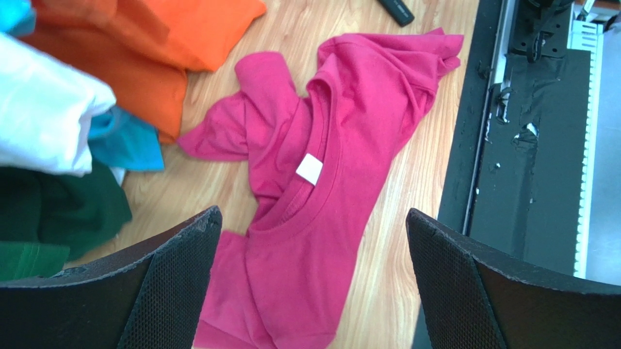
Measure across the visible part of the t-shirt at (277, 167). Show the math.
True span ≈ 25.6 cm
Endpoints: (194, 129), (371, 210)
Span in pixels = √((371 - 194)² + (210 - 129)²) = 195 px
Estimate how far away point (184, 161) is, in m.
0.422
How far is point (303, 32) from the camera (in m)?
0.464
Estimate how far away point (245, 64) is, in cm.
41.6
